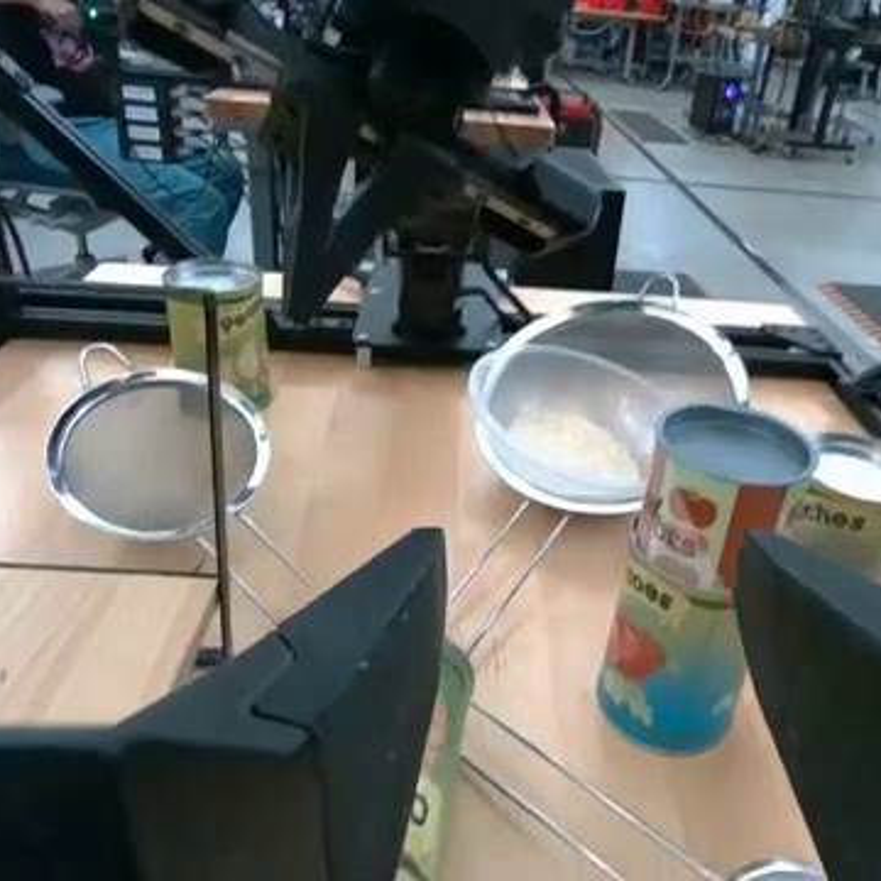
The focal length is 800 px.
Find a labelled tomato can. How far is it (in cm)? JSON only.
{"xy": [732, 466], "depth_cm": 31.1}
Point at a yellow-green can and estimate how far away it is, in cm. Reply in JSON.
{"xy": [238, 307], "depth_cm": 54.8}
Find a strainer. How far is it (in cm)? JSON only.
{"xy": [617, 358], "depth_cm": 59.3}
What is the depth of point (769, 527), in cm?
30.4
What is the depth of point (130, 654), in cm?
32.7
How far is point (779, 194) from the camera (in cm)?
512.6
